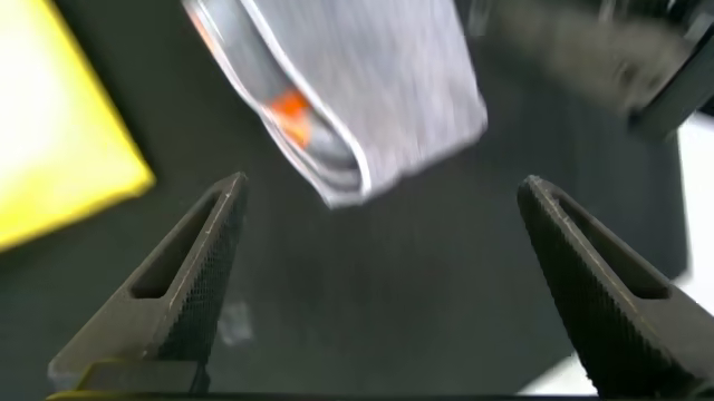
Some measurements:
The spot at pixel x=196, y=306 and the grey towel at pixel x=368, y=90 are 18.4cm apart.
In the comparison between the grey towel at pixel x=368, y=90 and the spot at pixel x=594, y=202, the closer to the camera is the grey towel at pixel x=368, y=90.
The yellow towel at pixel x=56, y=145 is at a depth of 16.4cm.
